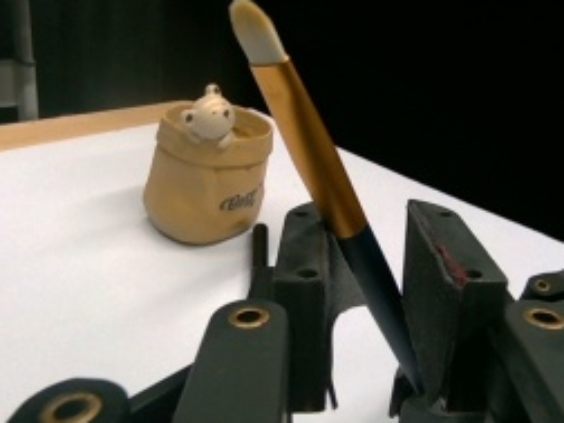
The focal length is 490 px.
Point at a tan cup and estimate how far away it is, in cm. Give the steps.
Location: (202, 195)
Opposite edges: (153, 164), (263, 184)
Size in the image = √((263 − 153)² + (184 − 164)²) = 112 px
Physical size ≈ 7.4 cm
Distance from the camera = focal length × physical size / size in the image = 490 × 7.4 / 112 = 32.4 cm
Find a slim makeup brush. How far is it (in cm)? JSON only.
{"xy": [341, 213], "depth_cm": 10.2}
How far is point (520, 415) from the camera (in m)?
0.067
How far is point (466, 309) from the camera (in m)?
0.072
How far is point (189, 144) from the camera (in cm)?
29.9
